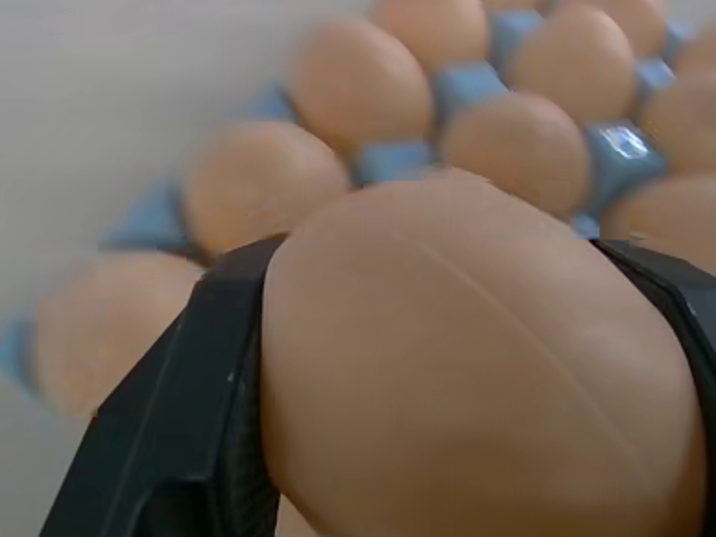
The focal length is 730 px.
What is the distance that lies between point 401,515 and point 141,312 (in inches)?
3.50

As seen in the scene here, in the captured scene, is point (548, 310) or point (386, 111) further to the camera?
point (386, 111)

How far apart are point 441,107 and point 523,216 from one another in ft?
0.455

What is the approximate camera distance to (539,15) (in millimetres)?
240

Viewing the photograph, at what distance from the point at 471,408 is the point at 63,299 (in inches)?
4.19

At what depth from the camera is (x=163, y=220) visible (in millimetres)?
186

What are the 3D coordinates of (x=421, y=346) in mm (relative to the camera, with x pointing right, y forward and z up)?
(6, 66, -7)

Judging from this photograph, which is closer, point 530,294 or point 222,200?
point 530,294

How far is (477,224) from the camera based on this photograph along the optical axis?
0.072 metres

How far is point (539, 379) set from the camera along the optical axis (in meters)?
0.064

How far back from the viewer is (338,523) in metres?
0.070

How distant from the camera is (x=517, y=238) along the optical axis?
7.1 centimetres

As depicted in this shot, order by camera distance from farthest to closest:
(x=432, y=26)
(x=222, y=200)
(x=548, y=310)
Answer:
(x=432, y=26) → (x=222, y=200) → (x=548, y=310)

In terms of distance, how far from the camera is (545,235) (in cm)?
7.3

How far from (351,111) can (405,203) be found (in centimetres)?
12.8

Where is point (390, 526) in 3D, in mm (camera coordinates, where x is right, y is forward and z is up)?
(3, 67, -23)

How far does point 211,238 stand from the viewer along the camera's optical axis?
172 mm

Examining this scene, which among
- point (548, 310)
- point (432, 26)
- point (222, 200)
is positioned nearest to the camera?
point (548, 310)

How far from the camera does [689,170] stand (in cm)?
20.6

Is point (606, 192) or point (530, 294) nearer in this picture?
point (530, 294)

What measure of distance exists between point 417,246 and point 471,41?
17.2 cm

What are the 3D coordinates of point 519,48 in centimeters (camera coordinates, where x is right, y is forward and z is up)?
(5.2, 22.6, 7.0)

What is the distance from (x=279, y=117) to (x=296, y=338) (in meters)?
0.146
